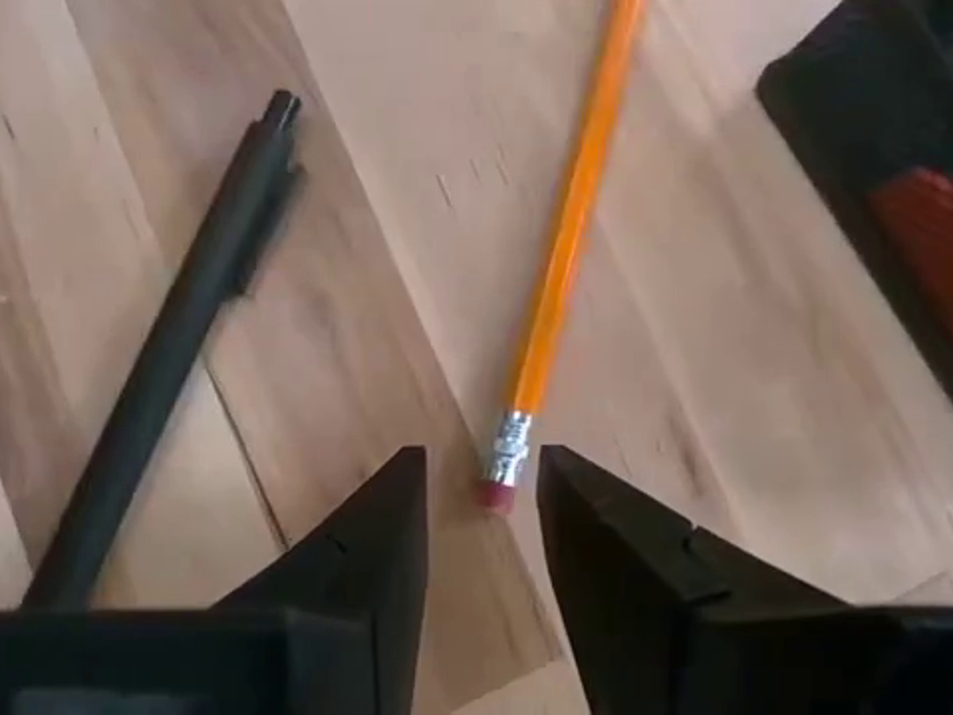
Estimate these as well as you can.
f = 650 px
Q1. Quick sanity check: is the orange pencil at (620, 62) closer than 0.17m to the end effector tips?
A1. Yes.

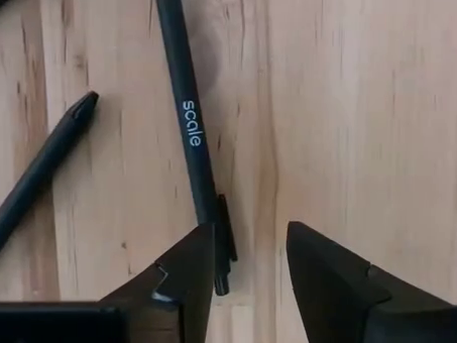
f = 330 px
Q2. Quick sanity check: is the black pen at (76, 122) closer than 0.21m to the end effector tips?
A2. Yes.

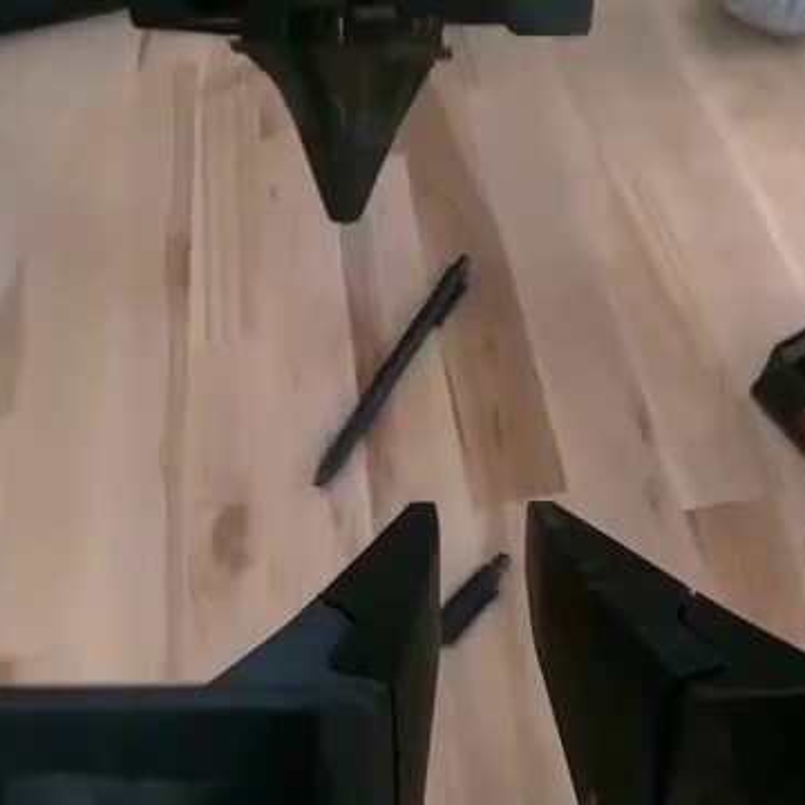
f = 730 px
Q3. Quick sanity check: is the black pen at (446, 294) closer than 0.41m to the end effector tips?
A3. Yes.

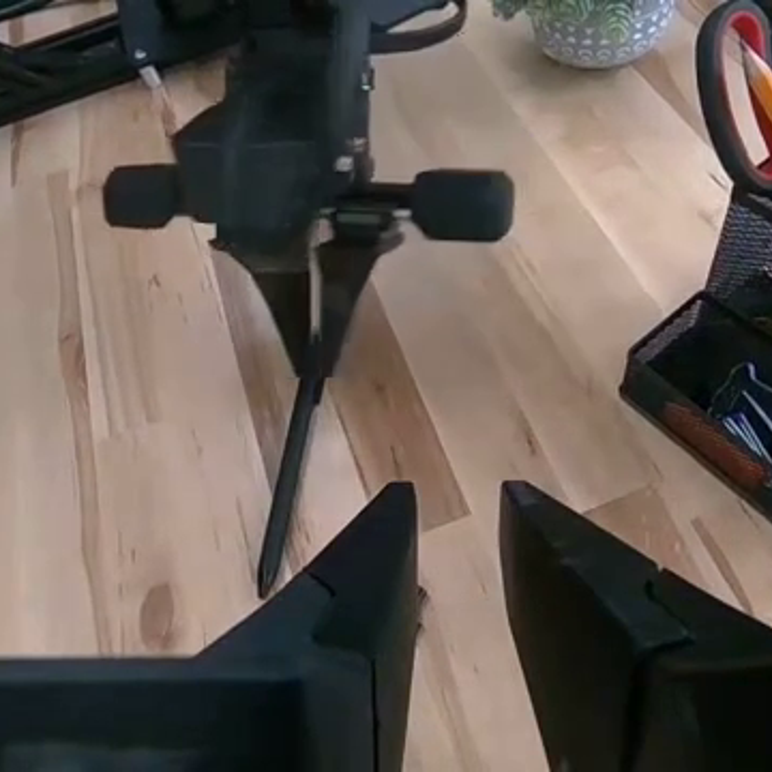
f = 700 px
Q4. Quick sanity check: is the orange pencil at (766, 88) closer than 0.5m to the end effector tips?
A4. Yes.

